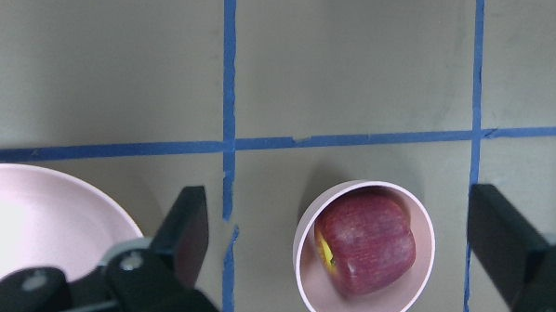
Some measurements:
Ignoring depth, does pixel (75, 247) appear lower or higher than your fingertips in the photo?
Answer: lower
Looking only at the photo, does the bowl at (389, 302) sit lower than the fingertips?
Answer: yes
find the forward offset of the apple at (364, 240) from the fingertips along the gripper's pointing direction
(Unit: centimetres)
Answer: 15.3 cm
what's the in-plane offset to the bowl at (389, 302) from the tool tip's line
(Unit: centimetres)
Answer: right 5.6 cm, down 17.7 cm
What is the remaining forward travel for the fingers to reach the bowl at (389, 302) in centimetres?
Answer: 17.7 cm
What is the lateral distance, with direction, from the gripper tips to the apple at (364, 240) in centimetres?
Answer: right 3.1 cm
